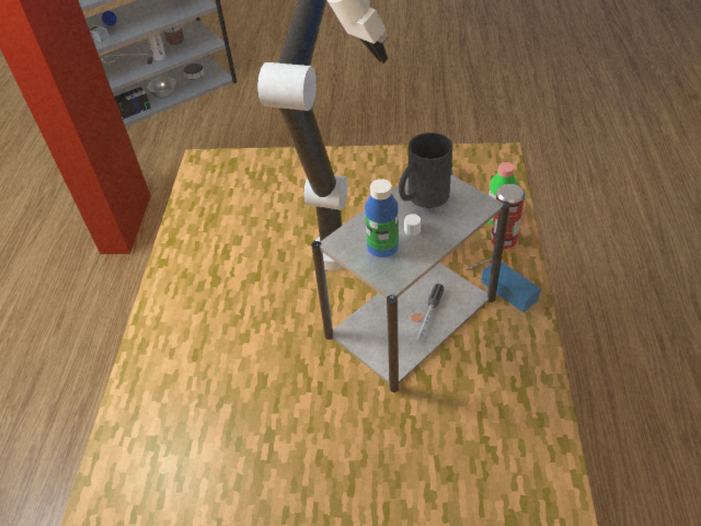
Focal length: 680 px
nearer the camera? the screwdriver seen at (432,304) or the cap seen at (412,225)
cap
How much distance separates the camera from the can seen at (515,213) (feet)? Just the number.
4.2
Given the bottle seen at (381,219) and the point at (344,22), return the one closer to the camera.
bottle seen at (381,219)
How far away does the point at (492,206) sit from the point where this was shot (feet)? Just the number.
3.6
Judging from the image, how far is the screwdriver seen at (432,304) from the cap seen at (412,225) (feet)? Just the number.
0.8
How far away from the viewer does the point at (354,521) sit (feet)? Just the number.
3.3
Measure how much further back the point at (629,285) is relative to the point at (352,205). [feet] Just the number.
2.0
